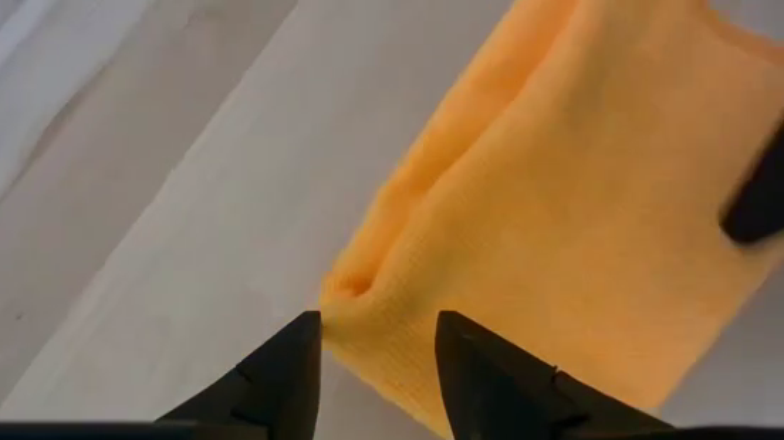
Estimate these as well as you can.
Q1. Which way, and how far, should the hand shift sideways to be centered on the orange microfiber towel near (541, 230)?
1. 4.8 cm right
2. 4.8 cm left
A1. 1. 4.8 cm right

Q2. Compute the distance along the gripper's forward axis from the finger tips to the orange microfiber towel near (541, 230).
1. 1.7 cm
2. 2.8 cm
A2. 2. 2.8 cm

